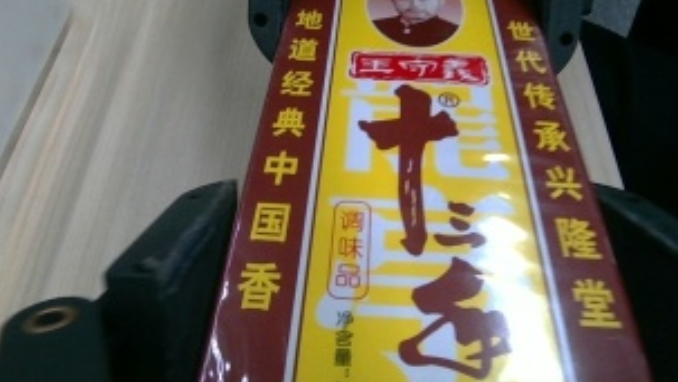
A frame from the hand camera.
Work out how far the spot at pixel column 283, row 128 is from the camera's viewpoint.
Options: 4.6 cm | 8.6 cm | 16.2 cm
8.6 cm
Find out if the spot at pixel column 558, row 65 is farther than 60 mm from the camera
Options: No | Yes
Yes
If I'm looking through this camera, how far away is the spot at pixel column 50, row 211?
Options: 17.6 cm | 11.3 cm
17.6 cm
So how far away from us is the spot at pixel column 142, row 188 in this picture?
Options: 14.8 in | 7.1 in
7.1 in
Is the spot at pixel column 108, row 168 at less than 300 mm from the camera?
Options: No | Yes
Yes
